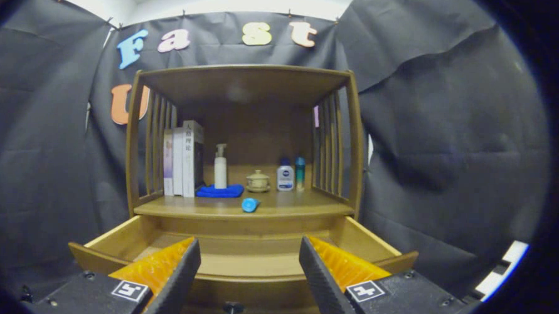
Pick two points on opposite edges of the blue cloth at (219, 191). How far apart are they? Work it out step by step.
True size: about 15.1 cm
Edge pixels: (195, 193), (242, 190)
Size in the image = sqrt((242 - 195)^2 + (193 - 190)^2) = 47 px
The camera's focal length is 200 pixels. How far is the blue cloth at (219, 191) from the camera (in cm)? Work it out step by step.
Depth = focal length * true size / size in the image = 200 * 15.1 / 47 = 64.3 cm
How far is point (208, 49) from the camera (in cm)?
111.7
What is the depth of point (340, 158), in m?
0.53
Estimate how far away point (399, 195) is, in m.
0.73
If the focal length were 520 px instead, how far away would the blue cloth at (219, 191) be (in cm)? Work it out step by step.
Depth = focal length * true size / size in the image = 520 * 15.1 / 47 = 167.1 cm
